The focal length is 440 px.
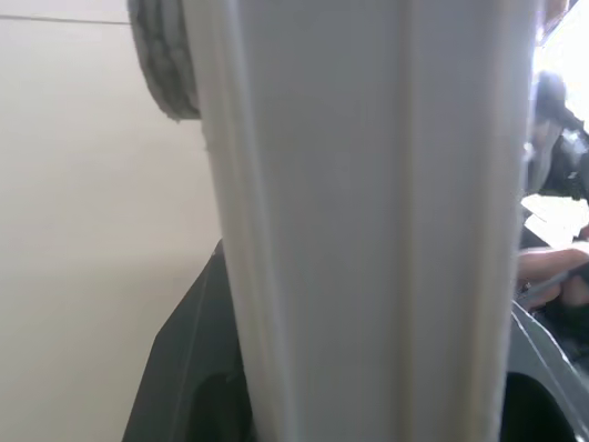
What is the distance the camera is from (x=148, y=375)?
0.198 ft

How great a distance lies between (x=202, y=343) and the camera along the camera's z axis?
0.062 metres

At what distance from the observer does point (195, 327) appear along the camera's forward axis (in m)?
0.065

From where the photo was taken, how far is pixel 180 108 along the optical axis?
0.061 metres

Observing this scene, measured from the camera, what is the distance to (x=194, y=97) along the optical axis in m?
0.060

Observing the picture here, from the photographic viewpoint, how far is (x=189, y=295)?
6.9 cm

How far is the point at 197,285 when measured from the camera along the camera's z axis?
7.1 centimetres

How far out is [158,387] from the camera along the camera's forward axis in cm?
5.9

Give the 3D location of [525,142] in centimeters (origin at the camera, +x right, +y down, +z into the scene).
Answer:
(3.0, -1.0, 5.7)

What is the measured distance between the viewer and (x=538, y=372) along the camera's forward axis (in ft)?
0.219
